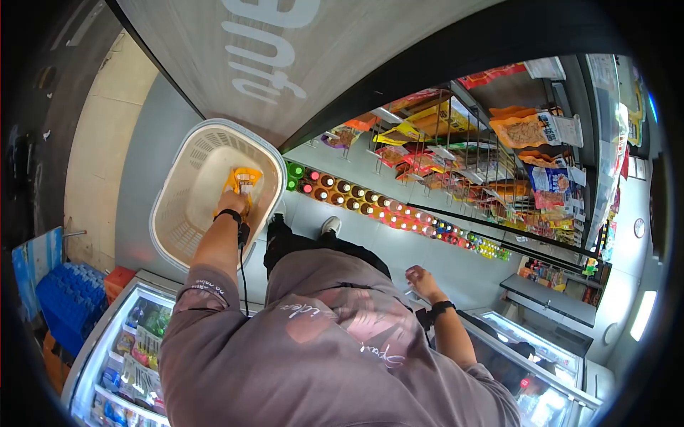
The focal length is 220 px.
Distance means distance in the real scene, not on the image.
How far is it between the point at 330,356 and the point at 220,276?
19.9 cm

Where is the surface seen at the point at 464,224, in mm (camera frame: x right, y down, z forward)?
(1288, 161, 1893)

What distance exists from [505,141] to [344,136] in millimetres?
780

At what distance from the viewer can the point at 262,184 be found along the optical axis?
754mm

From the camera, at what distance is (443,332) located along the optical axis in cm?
41.9

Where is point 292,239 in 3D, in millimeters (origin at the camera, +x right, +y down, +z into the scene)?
(-167, 124, 863)

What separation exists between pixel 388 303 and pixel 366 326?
85 mm

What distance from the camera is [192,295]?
0.733ft

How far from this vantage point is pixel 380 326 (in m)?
0.286

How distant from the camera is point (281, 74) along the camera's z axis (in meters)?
0.214

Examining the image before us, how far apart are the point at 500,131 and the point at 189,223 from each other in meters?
1.114

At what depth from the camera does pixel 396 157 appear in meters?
1.289

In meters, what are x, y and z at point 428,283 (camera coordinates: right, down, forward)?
(0.264, 0.210, 0.549)

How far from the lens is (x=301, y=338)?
0.665 ft

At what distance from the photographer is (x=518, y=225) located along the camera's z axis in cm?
140.4

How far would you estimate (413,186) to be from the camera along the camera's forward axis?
148.0 cm

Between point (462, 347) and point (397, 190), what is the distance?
1178 millimetres
